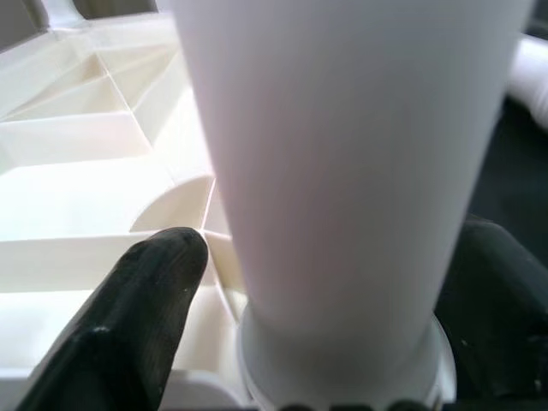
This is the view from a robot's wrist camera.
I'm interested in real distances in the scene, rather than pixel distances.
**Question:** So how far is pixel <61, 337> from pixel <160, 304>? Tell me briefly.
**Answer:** Close to 17 millimetres.

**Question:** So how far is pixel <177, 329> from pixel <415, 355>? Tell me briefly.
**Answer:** Close to 52 millimetres.

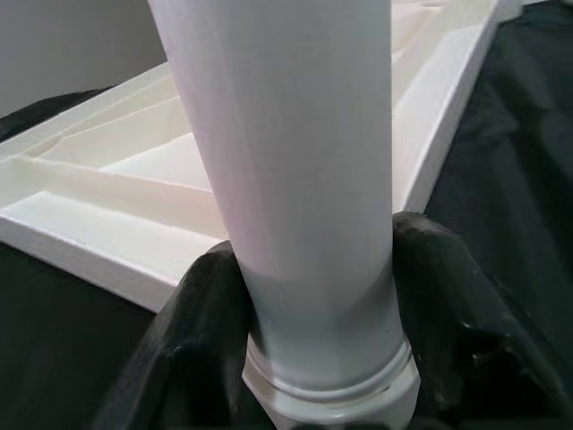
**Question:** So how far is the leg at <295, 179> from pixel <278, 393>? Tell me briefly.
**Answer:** Close to 54 millimetres.

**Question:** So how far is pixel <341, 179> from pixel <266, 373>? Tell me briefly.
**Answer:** Close to 53 millimetres.

